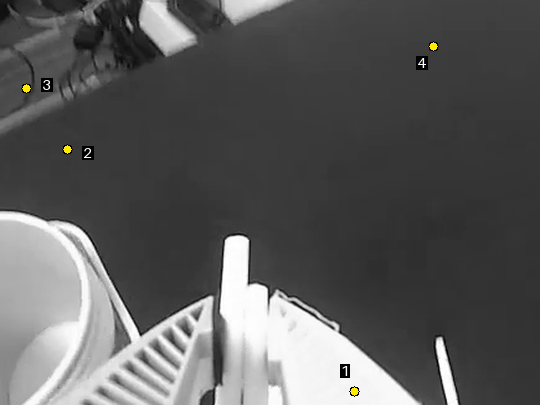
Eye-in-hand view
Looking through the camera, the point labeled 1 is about 97 mm away.
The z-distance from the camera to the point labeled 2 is 449 mm.
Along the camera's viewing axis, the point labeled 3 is 1379 mm out.
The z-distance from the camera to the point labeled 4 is 524 mm.
